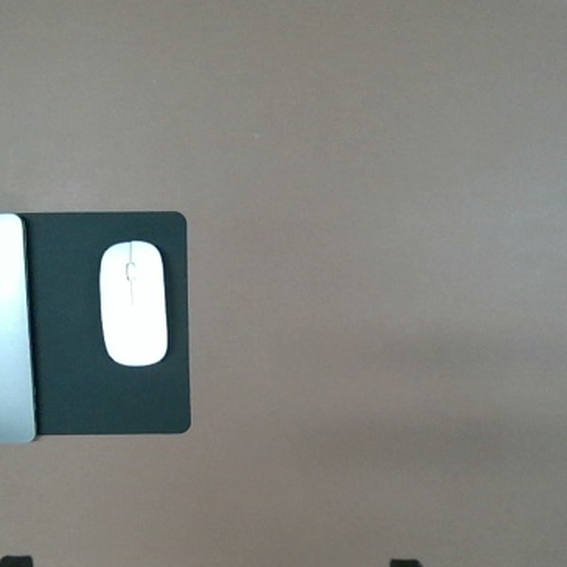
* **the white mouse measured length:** 4.5 inches
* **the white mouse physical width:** 2.3 inches
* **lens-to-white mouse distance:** 21.5 inches
